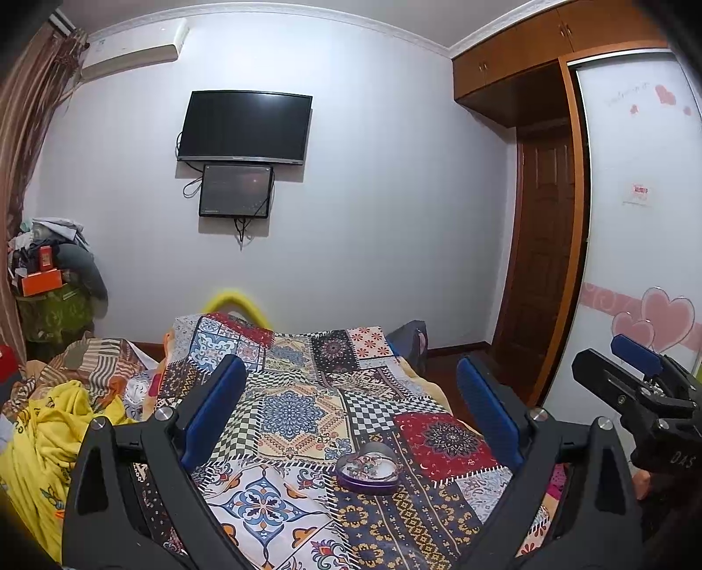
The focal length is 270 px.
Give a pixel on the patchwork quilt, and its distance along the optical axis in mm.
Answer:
[303, 403], 503 mm

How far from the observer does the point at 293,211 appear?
4.850 ft

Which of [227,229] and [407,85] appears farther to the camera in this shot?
[407,85]

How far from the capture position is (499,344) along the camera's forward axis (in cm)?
202.9

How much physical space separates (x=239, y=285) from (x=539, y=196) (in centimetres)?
222.9

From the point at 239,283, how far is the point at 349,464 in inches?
51.98

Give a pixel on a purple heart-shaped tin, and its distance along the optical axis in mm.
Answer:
(368, 472), 341 mm

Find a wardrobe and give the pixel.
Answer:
(635, 219)

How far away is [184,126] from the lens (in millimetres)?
1089

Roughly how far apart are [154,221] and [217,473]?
1.462 metres

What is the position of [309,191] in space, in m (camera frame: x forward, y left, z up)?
(1.477, 0.246, 0.524)

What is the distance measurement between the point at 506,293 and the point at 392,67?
6.494ft

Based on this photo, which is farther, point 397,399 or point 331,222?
point 331,222

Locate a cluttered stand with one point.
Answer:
(48, 280)

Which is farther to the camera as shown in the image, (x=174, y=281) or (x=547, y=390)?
(x=174, y=281)

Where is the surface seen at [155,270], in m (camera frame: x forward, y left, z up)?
(1.277, 1.156, 0.071)

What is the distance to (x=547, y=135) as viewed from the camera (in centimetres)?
146.7

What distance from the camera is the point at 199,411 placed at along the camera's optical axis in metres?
0.076

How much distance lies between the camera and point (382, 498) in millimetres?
299

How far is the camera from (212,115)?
113.0 centimetres

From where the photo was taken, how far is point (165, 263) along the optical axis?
4.242 ft
